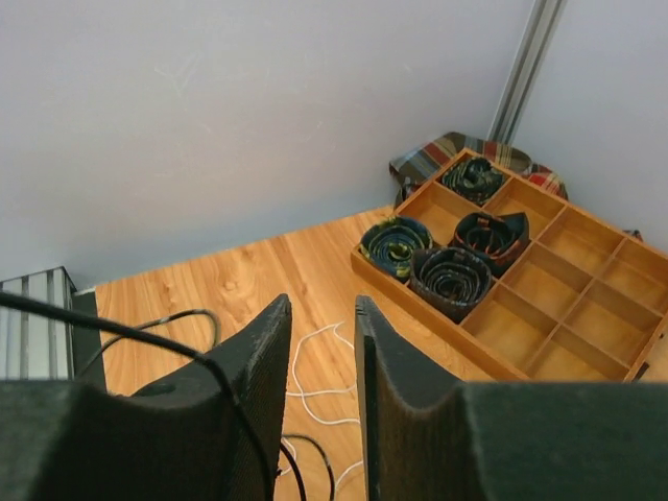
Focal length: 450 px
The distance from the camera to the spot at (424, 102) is 0.683 meters.
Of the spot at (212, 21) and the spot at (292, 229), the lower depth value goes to the spot at (212, 21).
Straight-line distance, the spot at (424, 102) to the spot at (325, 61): 0.189 meters.
